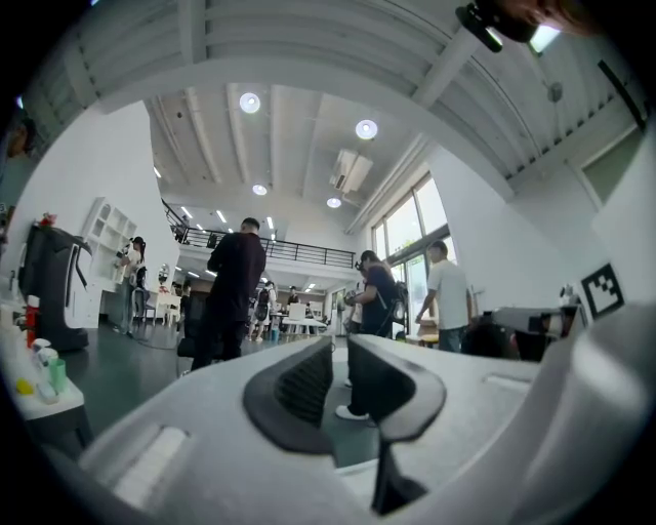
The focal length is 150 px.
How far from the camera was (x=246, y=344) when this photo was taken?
8.989ft

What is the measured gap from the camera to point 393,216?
16.154 ft

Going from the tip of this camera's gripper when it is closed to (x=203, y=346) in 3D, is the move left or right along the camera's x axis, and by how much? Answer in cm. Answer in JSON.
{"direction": "left", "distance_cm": 94.5}

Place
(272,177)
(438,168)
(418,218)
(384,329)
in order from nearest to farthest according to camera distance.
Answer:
(384,329) < (438,168) < (418,218) < (272,177)

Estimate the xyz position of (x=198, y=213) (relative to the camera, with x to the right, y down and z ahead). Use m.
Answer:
(-6.499, -2.119, 5.746)

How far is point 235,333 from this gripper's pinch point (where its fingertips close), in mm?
1325

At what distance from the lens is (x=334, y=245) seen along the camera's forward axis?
21.389 ft

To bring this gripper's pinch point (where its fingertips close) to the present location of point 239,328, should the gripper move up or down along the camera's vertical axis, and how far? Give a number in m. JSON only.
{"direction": "down", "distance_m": 0.505}

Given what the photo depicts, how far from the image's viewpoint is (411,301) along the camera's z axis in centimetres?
365.4

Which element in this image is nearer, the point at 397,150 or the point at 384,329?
the point at 384,329

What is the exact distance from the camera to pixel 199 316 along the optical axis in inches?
47.95

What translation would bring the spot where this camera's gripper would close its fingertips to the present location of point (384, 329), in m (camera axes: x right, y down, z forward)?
(0.409, 0.554, 1.108)

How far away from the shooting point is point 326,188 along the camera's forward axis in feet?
19.23

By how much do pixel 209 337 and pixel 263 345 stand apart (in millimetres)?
2505

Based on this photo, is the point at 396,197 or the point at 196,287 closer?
the point at 396,197

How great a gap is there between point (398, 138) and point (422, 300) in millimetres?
4475

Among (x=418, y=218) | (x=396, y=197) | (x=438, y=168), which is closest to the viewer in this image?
(x=438, y=168)

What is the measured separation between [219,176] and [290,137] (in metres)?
3.73

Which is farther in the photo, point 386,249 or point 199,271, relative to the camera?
point 199,271

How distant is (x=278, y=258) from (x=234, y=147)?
4399mm

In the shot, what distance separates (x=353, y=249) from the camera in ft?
22.14

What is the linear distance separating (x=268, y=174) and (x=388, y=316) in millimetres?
6547

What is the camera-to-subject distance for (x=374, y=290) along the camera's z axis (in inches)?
52.23

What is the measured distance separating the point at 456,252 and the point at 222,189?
828.9cm

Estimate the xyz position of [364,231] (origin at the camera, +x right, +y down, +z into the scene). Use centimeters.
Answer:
(114.9, -110.4, 612.6)

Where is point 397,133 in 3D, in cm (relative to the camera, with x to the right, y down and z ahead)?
(172.2, -351.8, 349.1)

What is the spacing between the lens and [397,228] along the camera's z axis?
4.66 meters
